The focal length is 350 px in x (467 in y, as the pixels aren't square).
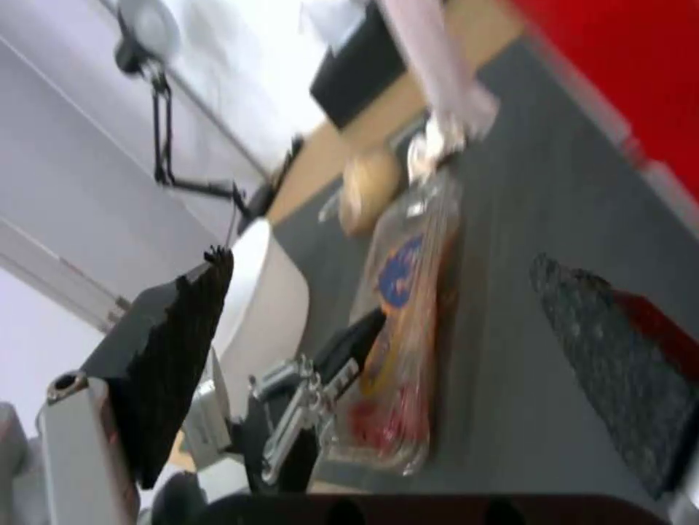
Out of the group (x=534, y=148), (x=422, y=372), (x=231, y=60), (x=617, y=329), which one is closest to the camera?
(x=617, y=329)

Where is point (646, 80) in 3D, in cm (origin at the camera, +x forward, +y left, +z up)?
(10.3, -8.7, 4.1)

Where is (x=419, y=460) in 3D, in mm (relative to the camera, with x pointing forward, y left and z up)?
(252, -49, -104)

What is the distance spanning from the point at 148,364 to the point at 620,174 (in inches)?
11.61

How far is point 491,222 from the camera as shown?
0.316 metres

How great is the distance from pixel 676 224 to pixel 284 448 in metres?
0.258

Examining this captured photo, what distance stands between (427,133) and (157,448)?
0.380m

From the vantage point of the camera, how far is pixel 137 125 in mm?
1177

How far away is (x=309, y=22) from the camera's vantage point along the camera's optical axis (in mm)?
800

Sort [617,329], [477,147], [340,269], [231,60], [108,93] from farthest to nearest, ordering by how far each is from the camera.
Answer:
[108,93]
[231,60]
[340,269]
[477,147]
[617,329]

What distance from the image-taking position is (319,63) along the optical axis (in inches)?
33.80

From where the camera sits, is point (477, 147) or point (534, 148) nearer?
point (534, 148)

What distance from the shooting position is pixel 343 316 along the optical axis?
0.424 m

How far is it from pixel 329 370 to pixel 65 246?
1.160 meters

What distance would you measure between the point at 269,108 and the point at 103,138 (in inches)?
26.15

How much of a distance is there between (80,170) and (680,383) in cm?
145.3

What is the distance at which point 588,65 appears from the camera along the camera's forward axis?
11.4 cm

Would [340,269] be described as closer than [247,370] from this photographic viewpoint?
No

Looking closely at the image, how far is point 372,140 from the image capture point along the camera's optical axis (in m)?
0.621

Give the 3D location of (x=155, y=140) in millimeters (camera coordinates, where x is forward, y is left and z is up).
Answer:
(940, 522, 249)

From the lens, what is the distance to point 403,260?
327 millimetres

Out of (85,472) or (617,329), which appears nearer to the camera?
(85,472)

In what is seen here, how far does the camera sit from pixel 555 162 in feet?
0.962
